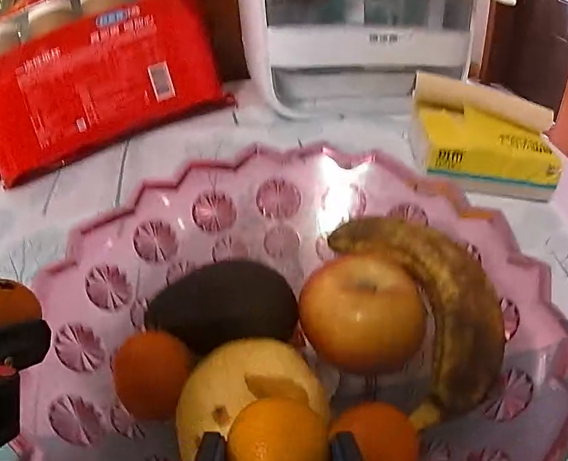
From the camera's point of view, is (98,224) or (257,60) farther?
(257,60)

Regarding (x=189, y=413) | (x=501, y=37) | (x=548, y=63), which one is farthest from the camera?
(x=501, y=37)

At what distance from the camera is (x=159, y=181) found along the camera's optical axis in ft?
0.853

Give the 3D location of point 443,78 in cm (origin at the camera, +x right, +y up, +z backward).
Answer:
(14.1, 14.7, -33.8)

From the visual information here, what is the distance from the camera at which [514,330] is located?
17.9 cm

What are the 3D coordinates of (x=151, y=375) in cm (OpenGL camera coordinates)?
(-6.0, -6.3, -16.9)

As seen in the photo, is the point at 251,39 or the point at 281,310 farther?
the point at 251,39

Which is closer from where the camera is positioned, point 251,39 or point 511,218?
point 511,218

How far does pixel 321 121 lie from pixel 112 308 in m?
0.327

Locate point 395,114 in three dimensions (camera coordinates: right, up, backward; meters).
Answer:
(0.133, 0.147, -0.477)

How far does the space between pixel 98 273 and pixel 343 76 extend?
0.337 m

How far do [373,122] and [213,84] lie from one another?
19.4cm

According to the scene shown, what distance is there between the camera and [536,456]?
11.8 cm

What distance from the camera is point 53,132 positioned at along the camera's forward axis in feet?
1.328

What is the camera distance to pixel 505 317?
0.187 metres

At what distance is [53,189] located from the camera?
1.330ft

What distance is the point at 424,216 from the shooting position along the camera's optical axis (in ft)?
0.804

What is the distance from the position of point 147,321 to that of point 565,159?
19.27 inches

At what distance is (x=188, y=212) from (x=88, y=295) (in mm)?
85

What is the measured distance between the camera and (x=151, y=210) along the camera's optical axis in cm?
25.3

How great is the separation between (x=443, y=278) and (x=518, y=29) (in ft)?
10.528

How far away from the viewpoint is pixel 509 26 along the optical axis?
2482 mm

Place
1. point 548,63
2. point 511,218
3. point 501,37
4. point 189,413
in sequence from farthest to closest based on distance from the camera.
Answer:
point 501,37, point 548,63, point 511,218, point 189,413
